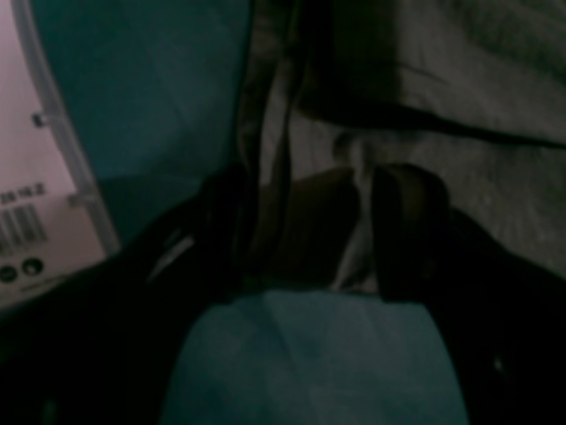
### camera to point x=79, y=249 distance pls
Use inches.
3.7 inches

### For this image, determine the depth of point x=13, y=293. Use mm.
94 millimetres

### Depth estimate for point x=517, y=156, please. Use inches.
4.8 inches

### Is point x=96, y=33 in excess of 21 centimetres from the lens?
no

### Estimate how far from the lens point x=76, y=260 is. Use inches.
3.7 inches

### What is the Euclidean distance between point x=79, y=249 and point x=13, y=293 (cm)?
2.0 centimetres

